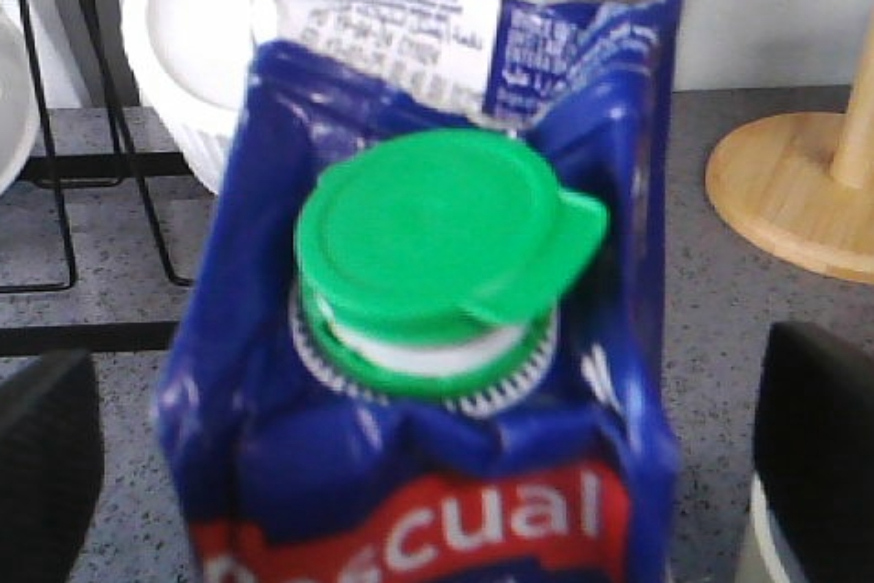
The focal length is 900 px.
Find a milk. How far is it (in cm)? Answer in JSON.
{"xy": [416, 499], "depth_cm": 8.3}
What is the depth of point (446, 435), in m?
0.083
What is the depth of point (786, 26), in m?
0.511
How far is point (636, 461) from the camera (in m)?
0.082
